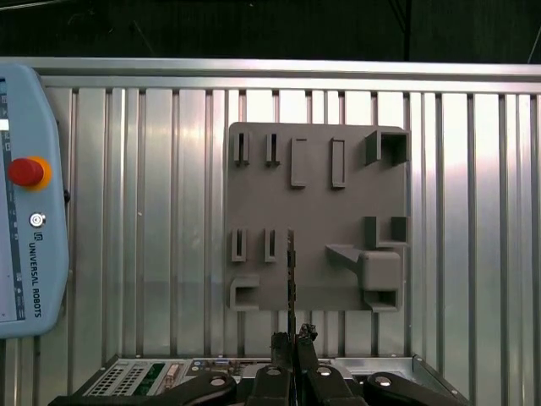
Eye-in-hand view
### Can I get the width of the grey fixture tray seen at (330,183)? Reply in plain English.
Edge to edge, the grey fixture tray seen at (330,183) spans 20.2 centimeters.

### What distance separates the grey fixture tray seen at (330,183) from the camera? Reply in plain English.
The range from the camera to the grey fixture tray seen at (330,183) is 39.2 centimeters.

